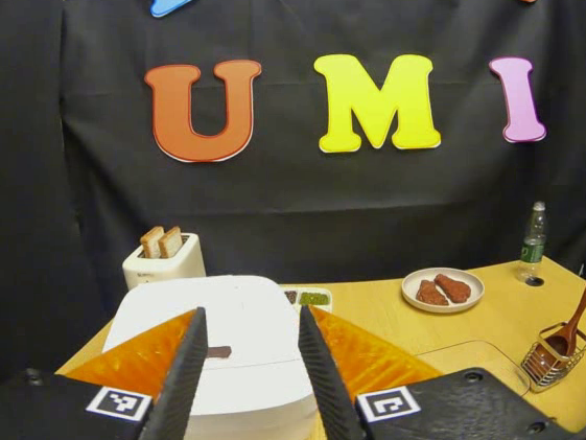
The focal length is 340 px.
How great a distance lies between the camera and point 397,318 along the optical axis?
0.613 metres

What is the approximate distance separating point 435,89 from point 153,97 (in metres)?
0.759

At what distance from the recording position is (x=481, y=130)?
78.3cm

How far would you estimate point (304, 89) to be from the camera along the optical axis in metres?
0.776

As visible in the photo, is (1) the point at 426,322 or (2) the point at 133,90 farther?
(2) the point at 133,90

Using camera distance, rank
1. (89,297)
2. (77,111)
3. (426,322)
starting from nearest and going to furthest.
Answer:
(426,322)
(77,111)
(89,297)

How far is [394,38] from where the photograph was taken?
0.746 m

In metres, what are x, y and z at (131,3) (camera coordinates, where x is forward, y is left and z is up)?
(0.667, 0.457, 0.677)

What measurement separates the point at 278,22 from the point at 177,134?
0.432 meters

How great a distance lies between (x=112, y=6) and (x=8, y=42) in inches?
13.14

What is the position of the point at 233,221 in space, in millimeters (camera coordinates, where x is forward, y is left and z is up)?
(841, 151, -5)

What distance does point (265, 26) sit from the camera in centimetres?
72.6

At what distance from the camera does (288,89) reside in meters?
0.773

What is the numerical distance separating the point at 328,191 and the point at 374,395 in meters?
0.782

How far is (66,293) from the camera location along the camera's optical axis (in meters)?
0.751

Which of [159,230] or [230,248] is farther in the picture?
[230,248]

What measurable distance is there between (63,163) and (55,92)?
22.3 cm

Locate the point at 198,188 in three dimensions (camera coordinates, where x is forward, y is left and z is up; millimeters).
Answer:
(814, 237, 86)

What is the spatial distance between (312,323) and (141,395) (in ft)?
0.255

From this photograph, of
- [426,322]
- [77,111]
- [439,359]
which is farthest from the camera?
[77,111]

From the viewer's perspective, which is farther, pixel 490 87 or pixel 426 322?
pixel 490 87

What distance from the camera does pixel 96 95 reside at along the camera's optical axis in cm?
71.5

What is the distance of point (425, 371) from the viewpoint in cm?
9.0
